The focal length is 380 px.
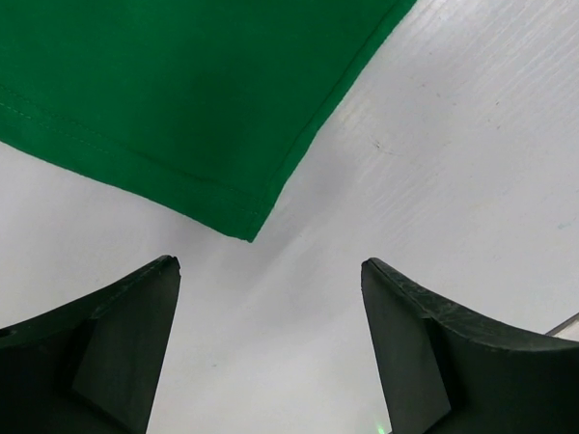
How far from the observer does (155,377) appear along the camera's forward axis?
0.412ft

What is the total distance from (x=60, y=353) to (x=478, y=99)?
0.173 m

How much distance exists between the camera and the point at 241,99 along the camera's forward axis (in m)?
0.152

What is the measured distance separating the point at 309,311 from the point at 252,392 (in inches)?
3.26

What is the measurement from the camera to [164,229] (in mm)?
182

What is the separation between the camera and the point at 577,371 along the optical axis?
0.046m

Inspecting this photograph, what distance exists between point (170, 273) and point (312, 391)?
167 millimetres

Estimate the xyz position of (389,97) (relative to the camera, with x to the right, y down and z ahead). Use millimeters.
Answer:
(42, -50, 159)

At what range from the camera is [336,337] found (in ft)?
0.767

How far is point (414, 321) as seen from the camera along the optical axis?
0.311 ft

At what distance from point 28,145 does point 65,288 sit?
0.264 feet

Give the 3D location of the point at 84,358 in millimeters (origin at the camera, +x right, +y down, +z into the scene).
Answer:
(-45, 31, 82)

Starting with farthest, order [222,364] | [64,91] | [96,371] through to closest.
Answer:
1. [222,364]
2. [64,91]
3. [96,371]

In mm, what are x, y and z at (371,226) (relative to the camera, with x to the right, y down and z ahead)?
(41, 5, 192)

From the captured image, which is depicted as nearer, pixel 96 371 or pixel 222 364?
pixel 96 371

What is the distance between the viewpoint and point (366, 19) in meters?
0.141

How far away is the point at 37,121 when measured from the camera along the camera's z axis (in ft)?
0.486

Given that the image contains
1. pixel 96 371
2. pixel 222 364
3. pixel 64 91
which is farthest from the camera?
pixel 222 364

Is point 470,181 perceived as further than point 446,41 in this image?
Yes

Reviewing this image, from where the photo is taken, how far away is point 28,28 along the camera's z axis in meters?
0.131

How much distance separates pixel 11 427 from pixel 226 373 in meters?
0.191

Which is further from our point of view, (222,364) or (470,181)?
(222,364)
